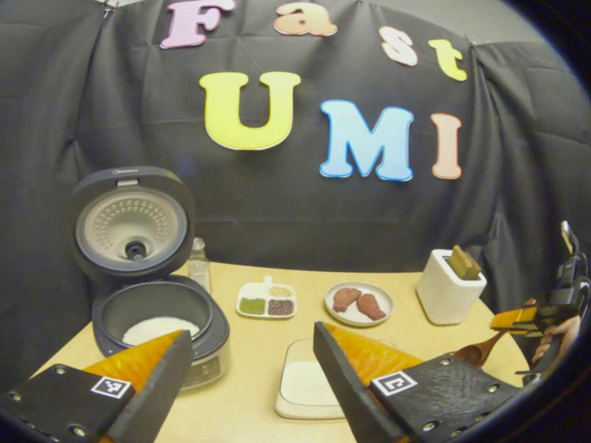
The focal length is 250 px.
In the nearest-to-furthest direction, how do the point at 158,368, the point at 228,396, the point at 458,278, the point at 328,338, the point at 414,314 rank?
the point at 158,368 → the point at 328,338 → the point at 228,396 → the point at 458,278 → the point at 414,314

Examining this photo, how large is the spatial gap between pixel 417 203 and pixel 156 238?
101.0 centimetres

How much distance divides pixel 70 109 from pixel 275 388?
125.9 cm

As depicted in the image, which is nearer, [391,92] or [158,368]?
[158,368]

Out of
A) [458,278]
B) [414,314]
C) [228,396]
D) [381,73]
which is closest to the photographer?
[228,396]

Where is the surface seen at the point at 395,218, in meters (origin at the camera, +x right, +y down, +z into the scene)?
(0.436, -0.014, 1.007)

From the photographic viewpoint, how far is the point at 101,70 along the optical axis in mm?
584

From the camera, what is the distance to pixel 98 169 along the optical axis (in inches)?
28.85

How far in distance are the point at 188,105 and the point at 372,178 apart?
2.517 feet

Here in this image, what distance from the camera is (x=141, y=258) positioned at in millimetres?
421

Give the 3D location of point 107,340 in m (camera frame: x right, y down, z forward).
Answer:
(-0.292, 0.230, 0.266)

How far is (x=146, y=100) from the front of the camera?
2.281ft

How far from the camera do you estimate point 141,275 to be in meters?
0.427

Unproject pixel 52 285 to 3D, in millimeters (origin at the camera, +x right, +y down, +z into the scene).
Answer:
(-906, 303, 557)

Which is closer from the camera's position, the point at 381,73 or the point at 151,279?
the point at 151,279

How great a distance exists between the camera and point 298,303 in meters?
0.714

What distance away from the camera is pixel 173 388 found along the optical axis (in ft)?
0.287

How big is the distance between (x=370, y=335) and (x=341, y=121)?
809 millimetres

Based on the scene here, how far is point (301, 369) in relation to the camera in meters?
0.419

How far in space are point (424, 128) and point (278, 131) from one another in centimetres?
63.8

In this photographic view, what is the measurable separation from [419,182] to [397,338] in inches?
28.43

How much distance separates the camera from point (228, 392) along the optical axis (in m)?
0.363

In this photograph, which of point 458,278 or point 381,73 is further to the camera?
point 381,73
